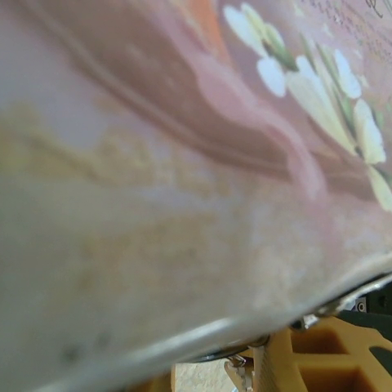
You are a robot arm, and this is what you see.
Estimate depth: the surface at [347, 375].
About 5.3 cm

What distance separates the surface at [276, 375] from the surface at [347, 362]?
About 1.3 cm

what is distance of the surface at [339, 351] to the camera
About 6.1 cm

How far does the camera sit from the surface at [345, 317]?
About 13.1 cm

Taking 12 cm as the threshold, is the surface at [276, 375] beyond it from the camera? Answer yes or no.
No

